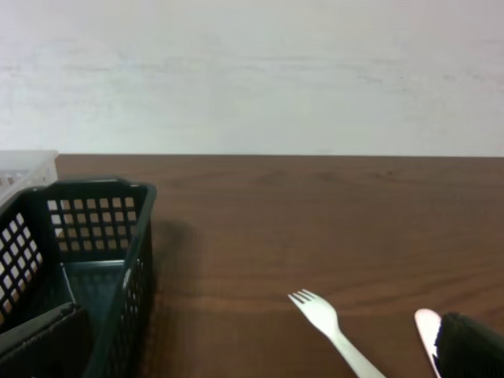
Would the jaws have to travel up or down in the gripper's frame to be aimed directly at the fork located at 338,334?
For pointing at the fork located at 338,334, the required vertical shift in the gripper frame is down.
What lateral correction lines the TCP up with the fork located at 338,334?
63 millimetres right or so.
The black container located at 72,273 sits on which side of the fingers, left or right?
Left, I think.
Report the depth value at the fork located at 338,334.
The fork located at 338,334 sits about 302 millimetres away.
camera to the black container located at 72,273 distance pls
Around 366 millimetres.
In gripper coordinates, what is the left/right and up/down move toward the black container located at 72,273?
Move the gripper 190 millimetres left and 144 millimetres down.
